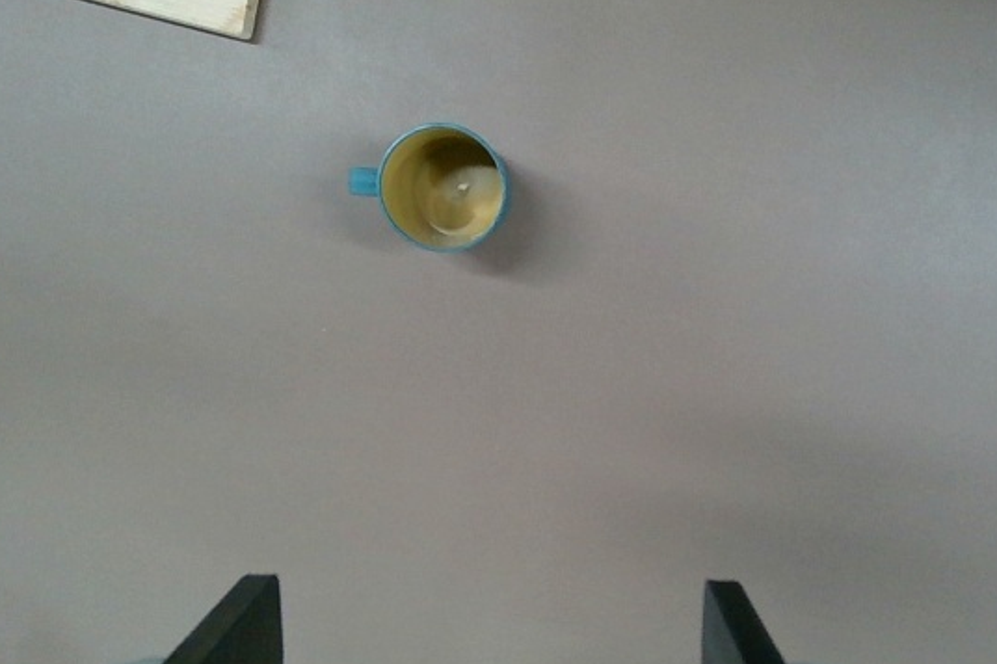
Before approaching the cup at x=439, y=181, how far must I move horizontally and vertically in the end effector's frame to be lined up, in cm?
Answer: Aligning the claw with the cup at x=439, y=181 in gripper coordinates takes 6.7 cm left and 13.1 cm up.
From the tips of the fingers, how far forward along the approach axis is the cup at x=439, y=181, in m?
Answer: Depth-wise, along the approach, the cup at x=439, y=181 lies in front of the fingers by 0.406 m.
